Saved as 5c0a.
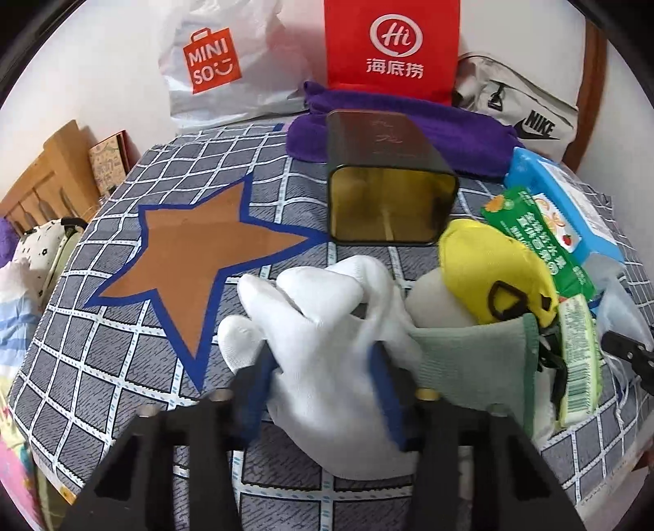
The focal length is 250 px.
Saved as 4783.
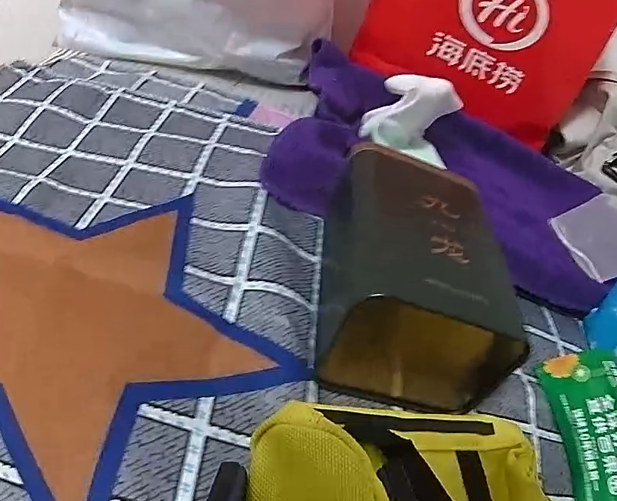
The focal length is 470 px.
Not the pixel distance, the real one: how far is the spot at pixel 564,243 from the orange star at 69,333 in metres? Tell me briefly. Looks like 0.398 m.
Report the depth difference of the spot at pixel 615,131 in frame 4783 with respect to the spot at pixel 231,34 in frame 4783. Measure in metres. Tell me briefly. Roughly 0.084 m farther from the camera.
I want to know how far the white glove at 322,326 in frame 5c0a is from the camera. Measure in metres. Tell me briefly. Roughly 0.102 m.
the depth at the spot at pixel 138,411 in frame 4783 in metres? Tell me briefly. It's about 0.158 m away.
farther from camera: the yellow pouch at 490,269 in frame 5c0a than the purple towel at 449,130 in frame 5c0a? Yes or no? no
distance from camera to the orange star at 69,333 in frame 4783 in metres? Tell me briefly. The depth is 0.172 m.
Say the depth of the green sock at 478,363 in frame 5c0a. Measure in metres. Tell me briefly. The depth is 0.092 m.
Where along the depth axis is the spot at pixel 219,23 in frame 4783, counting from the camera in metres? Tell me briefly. Roughly 0.347 m from the viewpoint.
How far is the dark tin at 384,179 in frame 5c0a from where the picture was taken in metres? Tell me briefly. Roughly 0.128 m.
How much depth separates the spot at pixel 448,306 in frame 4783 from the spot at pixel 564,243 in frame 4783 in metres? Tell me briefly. About 0.220 m further away.
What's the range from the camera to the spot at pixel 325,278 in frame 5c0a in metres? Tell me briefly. 0.117 m or so.
